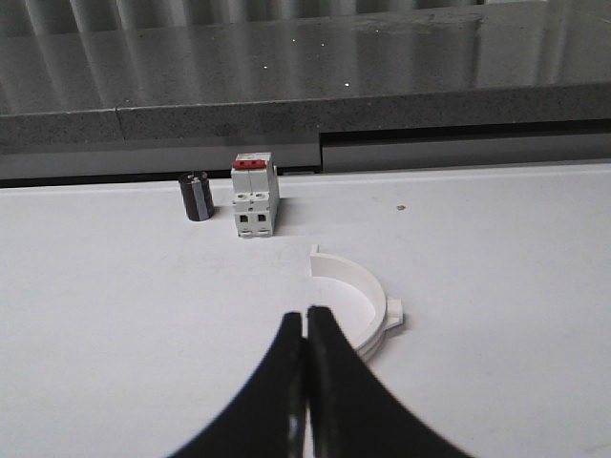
(1) Which is at a greater distance from the camera, the point at (350, 173) or the point at (347, 226)?
Solution: the point at (350, 173)
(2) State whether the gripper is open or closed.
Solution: The gripper looks closed or nearly closed, with its two dark fingertips side by side.
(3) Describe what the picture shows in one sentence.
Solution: A dark gripper points over a white surface holding a curved white piece, a small white block with a red top that looks like a circuit breaker, and a short dark cylinder, with a dark stone-like ledge behind them.
(4) Measure how far the white breaker seen at (255, 197) and the dark cylinder seen at (198, 197) are from each other.
Solution: 7.6 cm
(5) Is the white breaker seen at (255, 197) less than 100 cm from the camera?
Solution: yes
